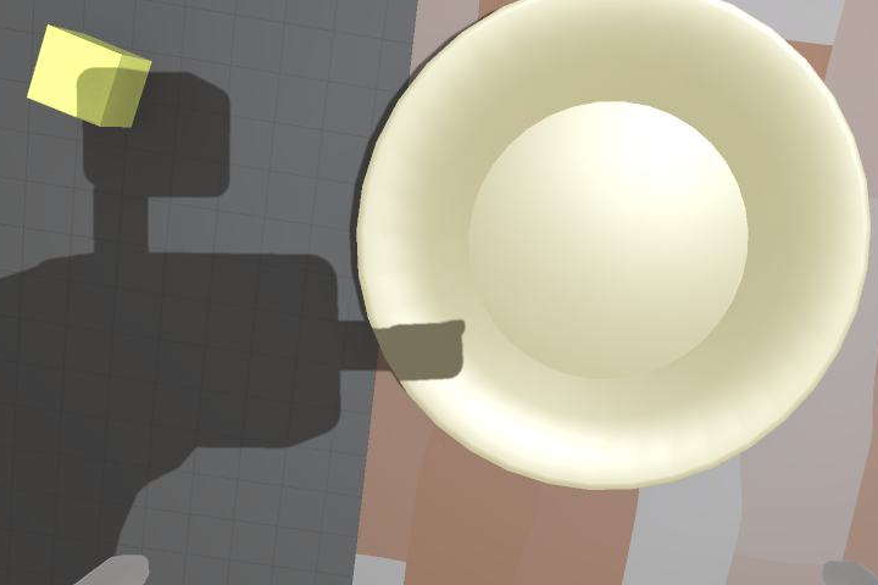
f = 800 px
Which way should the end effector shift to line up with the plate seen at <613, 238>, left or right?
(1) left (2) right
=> (2)
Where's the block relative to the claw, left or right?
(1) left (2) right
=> (1)
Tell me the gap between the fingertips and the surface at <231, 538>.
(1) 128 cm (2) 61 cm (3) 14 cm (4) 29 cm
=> (4)
